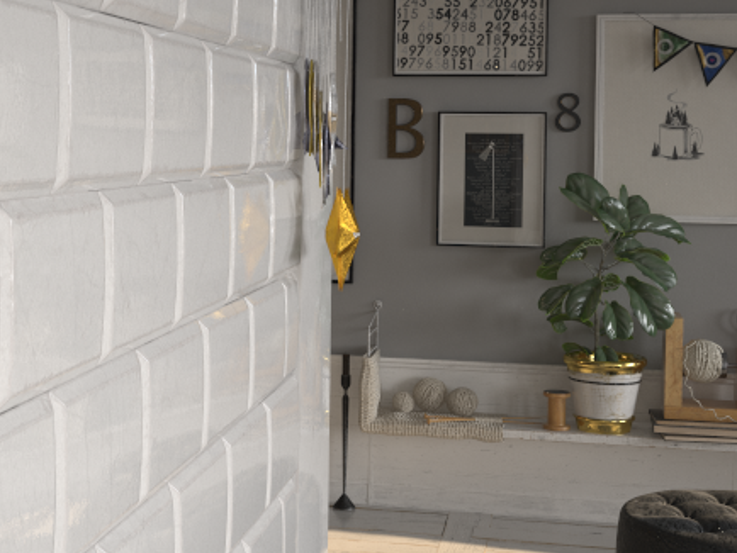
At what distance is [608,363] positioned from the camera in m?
5.64

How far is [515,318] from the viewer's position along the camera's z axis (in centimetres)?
601

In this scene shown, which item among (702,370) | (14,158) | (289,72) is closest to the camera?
(14,158)

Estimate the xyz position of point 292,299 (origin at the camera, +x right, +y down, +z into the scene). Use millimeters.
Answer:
(-86, 26, 1717)

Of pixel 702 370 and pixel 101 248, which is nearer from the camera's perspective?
pixel 101 248

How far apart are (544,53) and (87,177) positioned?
507cm

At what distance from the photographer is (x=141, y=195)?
1.09 meters

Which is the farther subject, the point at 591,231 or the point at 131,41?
the point at 591,231

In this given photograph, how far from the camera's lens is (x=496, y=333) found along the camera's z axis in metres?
6.03

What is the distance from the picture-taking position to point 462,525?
588 centimetres

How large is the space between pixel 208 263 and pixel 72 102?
389mm

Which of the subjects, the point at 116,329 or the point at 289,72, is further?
the point at 289,72

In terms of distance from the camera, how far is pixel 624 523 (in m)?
4.76

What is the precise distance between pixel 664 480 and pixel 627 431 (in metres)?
0.36

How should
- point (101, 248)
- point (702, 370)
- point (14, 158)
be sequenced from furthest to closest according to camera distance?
1. point (702, 370)
2. point (101, 248)
3. point (14, 158)

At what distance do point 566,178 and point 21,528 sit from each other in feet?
15.8

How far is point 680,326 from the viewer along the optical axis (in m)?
5.68

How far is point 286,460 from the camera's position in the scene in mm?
1686

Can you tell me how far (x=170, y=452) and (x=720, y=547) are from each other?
11.6 ft

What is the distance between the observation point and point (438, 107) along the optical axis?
5.97 meters

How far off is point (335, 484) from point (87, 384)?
5.23m

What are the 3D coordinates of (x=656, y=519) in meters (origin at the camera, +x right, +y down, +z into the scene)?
(0.84, 0.72, 4.67)

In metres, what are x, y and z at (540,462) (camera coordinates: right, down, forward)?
(0.66, 0.72, 6.05)
